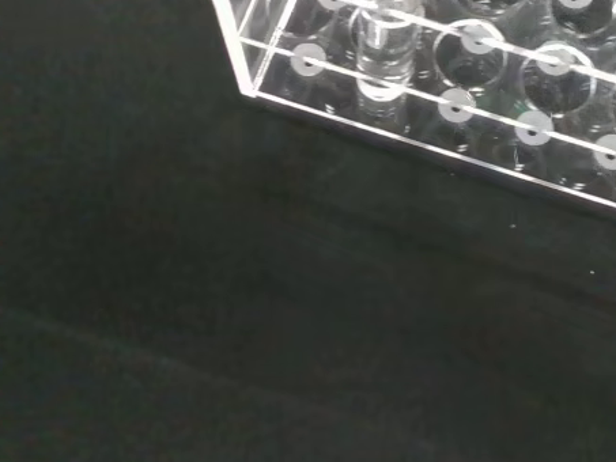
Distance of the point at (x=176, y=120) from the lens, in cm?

It's roughly 25.7 centimetres from the lens.

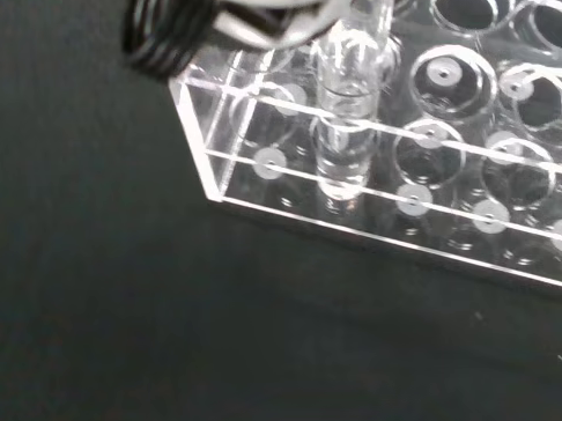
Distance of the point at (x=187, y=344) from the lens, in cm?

It's roughly 21.5 centimetres from the lens.

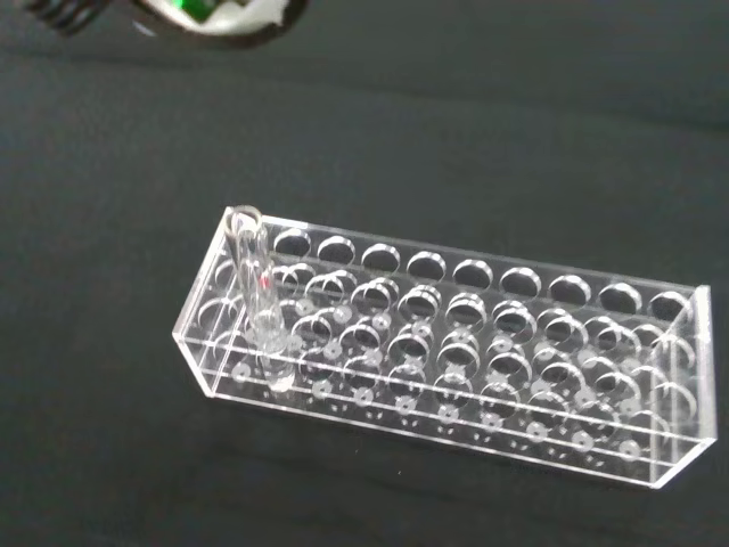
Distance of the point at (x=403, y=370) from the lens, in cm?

It's roughly 37.8 centimetres from the lens.

